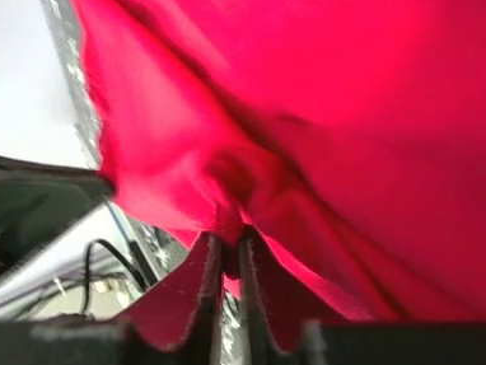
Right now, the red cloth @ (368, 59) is 7.0 centimeters from the gripper tips.
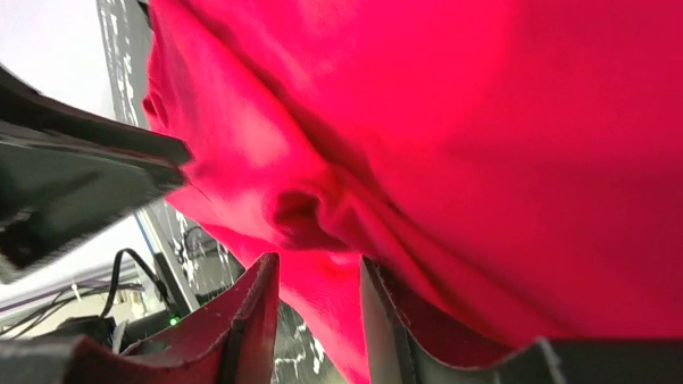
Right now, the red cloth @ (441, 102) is 6.9 centimeters from the gripper tips.
